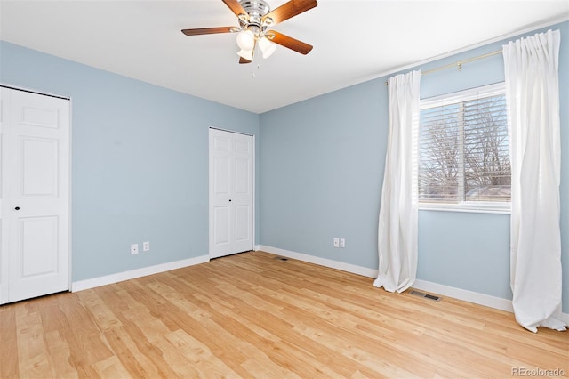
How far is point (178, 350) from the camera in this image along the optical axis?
1956mm

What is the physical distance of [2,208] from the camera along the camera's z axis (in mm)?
2678

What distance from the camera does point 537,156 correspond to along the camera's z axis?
2.32 meters

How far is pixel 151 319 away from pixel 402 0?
3.36m

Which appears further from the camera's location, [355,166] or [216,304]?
[355,166]

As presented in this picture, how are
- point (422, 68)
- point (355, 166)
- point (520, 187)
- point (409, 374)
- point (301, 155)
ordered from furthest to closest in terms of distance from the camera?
1. point (301, 155)
2. point (355, 166)
3. point (422, 68)
4. point (520, 187)
5. point (409, 374)

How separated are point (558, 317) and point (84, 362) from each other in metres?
3.65

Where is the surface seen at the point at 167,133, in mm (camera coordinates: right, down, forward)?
(-1682, -799, 3875)

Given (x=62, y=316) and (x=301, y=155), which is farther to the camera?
(x=301, y=155)

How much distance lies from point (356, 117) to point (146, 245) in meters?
3.34

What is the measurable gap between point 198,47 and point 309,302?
285 cm

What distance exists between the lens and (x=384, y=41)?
2.64 metres

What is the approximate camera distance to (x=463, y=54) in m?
2.81

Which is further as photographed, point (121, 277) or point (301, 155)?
point (301, 155)

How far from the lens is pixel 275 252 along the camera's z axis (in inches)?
191

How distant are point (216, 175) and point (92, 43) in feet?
7.65

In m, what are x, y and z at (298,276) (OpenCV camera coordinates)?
(0.18, 1.16, 3.61)

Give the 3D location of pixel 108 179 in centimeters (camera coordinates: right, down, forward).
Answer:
(-217, -13, 332)

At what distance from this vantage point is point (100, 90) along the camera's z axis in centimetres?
325

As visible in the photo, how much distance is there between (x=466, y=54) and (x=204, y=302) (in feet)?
12.2

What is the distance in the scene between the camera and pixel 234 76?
3.48 m

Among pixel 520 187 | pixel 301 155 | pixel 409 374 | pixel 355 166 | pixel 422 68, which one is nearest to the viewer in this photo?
pixel 409 374

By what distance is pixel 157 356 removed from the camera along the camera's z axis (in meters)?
1.88
